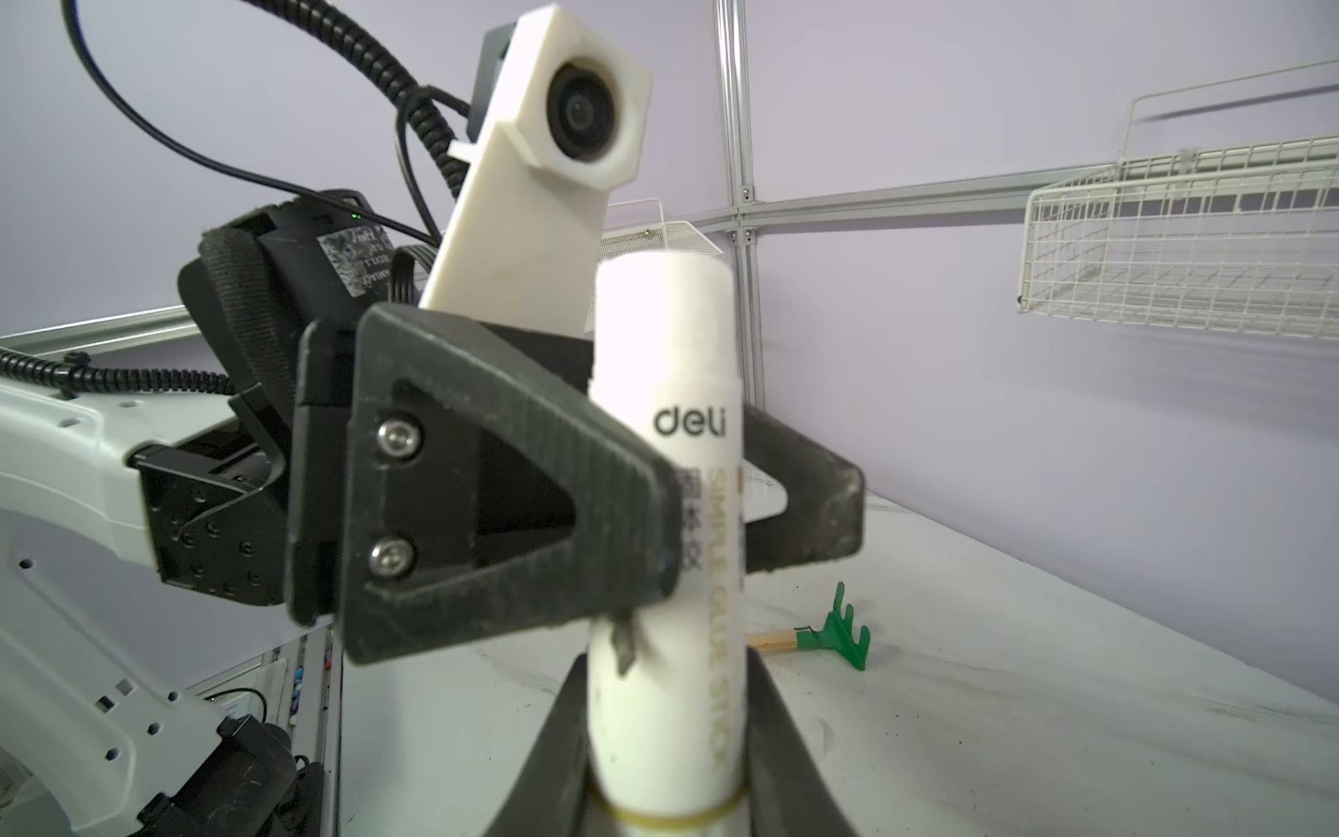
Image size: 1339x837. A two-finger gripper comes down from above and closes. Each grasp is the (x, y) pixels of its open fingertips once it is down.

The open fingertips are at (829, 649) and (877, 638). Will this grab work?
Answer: Yes

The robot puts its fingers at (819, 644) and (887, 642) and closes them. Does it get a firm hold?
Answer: Yes

